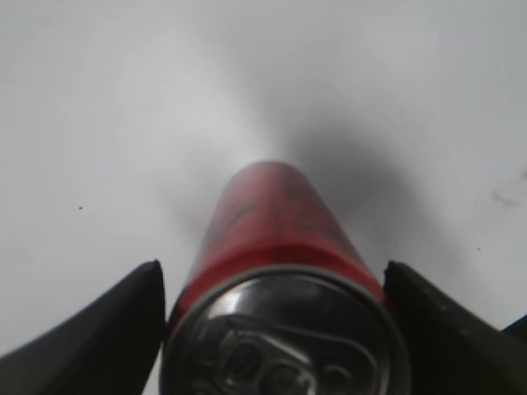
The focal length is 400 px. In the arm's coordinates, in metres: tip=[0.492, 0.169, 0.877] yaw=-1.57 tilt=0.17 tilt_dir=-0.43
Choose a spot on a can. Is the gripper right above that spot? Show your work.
Can: pixel (281, 310)
Where the gripper would land: (273, 295)
Gap right in the picture ≈ -0.002 m
Gap up in the picture ≈ 0.013 m (as if seen from straight overhead; perspective puts the point's pixel below the landing spot)
Picture right, in the arm's axes = (cos(yaw), sin(yaw)) = (cos(-1.57), sin(-1.57)) = (0.001, -1.000)
Picture up, in the arm's axes = (-sin(yaw), cos(yaw)) = (1.000, 0.001)
Move = gap right × picture right + gap up × picture up = -0.002 × (0.001, -1.000) + 0.013 × (1.000, 0.001) = (0.013, 0.002) m
Target = tip + move = (0.492, 0.169) + (0.013, 0.002) = (0.505, 0.171) m
Distance to move = √(0.013² + 0.002²) = 0.013 m
Lined up (within 0.02 m)? 0.013 < 0.02, so yes
